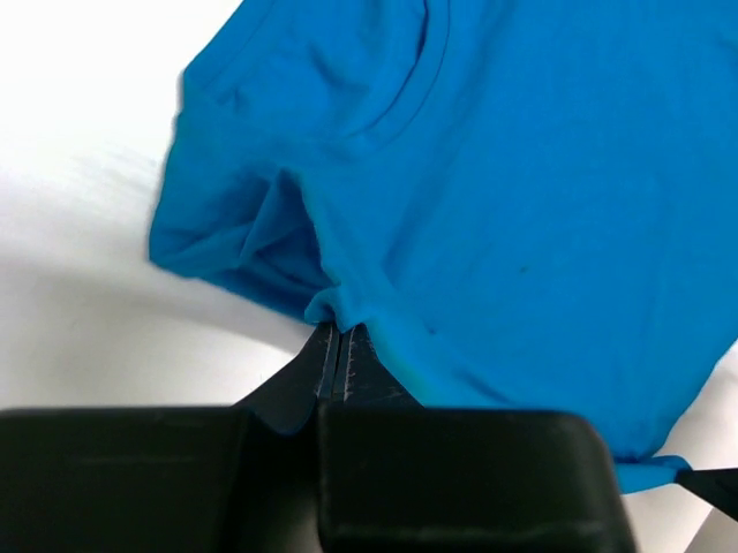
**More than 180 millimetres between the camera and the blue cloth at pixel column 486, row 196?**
yes

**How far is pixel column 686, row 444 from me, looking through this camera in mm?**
557

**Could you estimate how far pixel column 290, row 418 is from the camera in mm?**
71

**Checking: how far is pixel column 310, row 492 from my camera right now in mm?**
65

